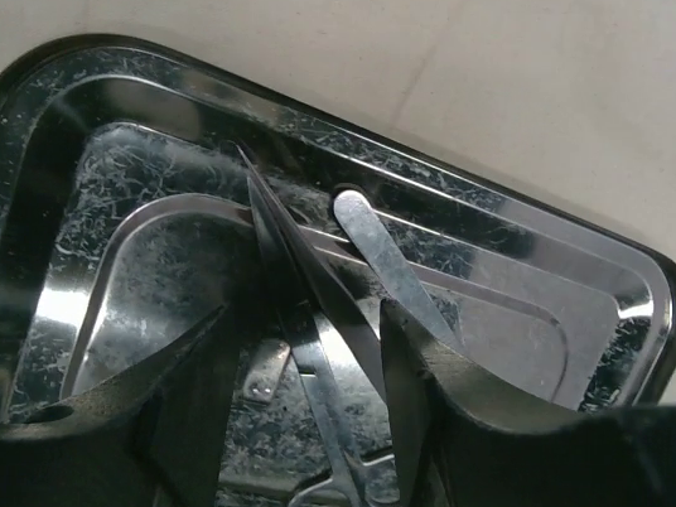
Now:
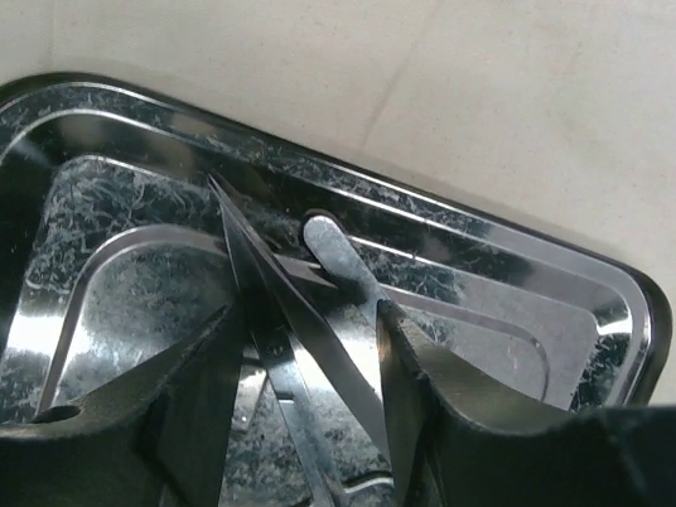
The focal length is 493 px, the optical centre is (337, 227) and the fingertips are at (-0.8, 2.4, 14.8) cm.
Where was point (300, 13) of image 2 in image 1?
out of view
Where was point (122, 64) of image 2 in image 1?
[159, 29]
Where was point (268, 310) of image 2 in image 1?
[291, 286]
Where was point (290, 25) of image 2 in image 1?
out of view
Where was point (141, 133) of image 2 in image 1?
[175, 99]
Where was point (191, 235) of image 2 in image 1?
[221, 205]
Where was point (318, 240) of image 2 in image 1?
[348, 214]
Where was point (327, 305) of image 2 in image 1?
[353, 280]
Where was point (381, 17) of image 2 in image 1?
out of view
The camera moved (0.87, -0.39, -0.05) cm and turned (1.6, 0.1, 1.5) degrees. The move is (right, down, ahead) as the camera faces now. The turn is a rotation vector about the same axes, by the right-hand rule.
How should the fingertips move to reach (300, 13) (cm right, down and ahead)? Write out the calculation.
In image 1: out of view, so can't triangulate
Estimated depth ~ 14.2 cm
Right of the camera = (x - centre x) * depth / focal length = (300 - 337) * 14.2 / 493 = -1.1 cm
Down from the camera = (y - centre y) * depth / focal length = (13 - 227) * 14.2 / 493 = -6.2 cm
Offset = (right, down, depth) - fingertips = (-1.1, -6.2, 14.2) - (-0.8, 2.4, 14.8) = (-0.3, -8.6, -0.6) cm
Between the fingers? no
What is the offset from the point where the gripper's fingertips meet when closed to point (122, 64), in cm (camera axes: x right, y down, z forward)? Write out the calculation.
In image 1: (159, 29)
Lens distortion: small
With the camera's turn undone = (159, 29) rotated by (-1.6, -0.1, -1.5) degrees = (155, 49)
Shift in x = 155 - 122 = 33 px
Pixels from centre = 155 - 337 = -182 px
Depth = (focal length * move right - pixels from centre * move ahead) / shift = (493 * 0.87 - (-182) * (-0.05)) / 33 = (428.91 - 9.1) / 33 = 419.81 / 33 = 12.7 cm
Right of the camera = (x - centre x) * depth / focal length = (122 - 337) * 12.7 / 493 = -5.5 cm
Down from the camera = (y - centre y) * depth / focal length = (64 - 227) * 12.7 / 493 = -4.2 cm
Offset = (right, down, depth) - fingertips = (-5.5, -4.2, 12.7) - (-0.8, 2.4, 14.8) = (-4.7, -6.6, -2.1) cm
Between the fingers? no
